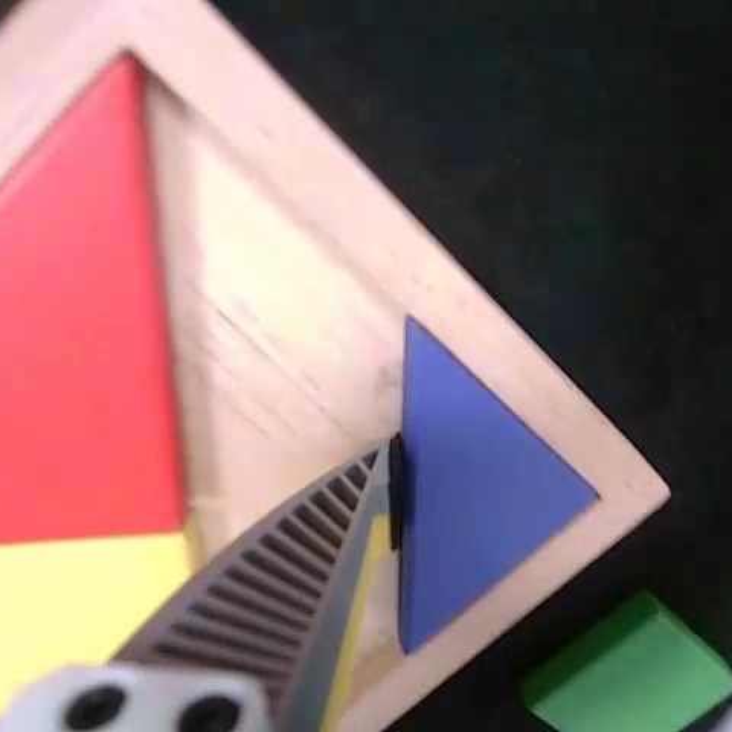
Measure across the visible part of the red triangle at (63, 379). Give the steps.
Actual size ≈ 5.9 cm
Endpoints: (46, 134), (74, 537)
Apparent size = √((74 - 46)² + (537 - 134)²) = 404 px
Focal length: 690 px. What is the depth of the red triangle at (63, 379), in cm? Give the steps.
Depth = focal length · actual size / apparent size = 690 · 5.9 / 404 = 10.1 cm
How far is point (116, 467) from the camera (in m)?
0.104
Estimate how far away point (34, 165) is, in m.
0.087
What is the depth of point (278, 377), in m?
0.111
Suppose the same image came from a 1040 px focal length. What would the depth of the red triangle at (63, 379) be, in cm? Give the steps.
Depth = focal length · actual size / apparent size = 1040 · 5.9 / 404 = 15.2 cm
